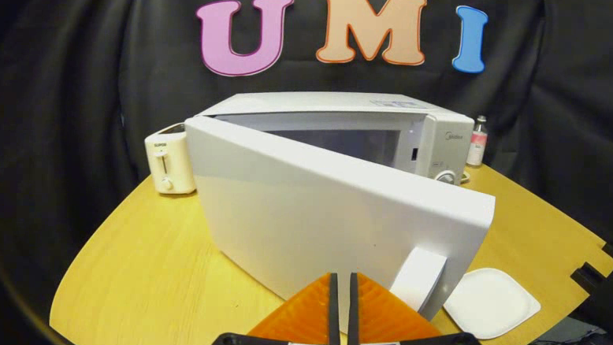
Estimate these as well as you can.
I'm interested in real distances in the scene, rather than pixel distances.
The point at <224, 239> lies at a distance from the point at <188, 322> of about 14.8 centimeters.
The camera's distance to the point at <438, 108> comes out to 37.2 centimeters.
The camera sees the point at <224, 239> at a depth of 32.7 centimeters.
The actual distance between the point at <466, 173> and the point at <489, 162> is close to 37.5 centimeters.
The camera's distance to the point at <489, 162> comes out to 86.5 centimeters.
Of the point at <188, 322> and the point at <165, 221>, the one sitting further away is the point at <165, 221>.
